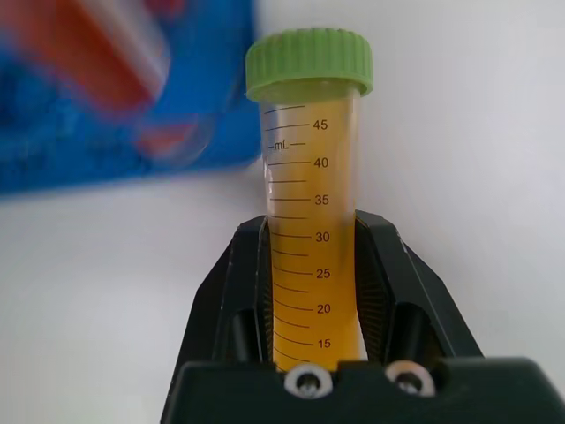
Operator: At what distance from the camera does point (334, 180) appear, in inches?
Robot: 3.5
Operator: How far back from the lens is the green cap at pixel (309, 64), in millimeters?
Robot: 80
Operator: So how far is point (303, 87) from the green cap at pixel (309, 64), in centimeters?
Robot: 0.6
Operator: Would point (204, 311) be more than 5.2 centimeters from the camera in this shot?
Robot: Yes.
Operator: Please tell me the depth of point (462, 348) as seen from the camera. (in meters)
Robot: 0.061
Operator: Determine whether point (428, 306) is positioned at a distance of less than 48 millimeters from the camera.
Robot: No.
